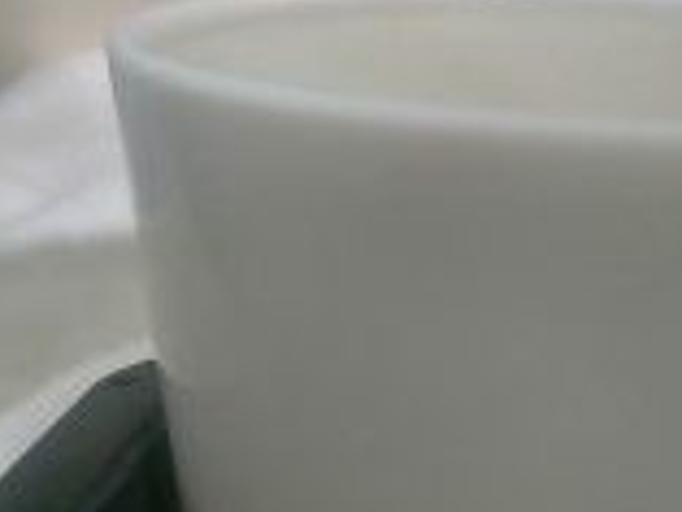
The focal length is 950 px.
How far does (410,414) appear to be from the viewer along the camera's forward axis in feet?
0.186

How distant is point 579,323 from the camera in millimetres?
52

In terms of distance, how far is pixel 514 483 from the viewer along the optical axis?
2.20 inches

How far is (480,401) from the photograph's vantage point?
5.5 centimetres

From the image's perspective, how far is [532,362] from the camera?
53 millimetres

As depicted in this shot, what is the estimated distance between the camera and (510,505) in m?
0.056

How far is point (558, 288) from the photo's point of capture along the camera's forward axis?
0.169ft

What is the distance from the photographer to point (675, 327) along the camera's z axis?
0.052 metres
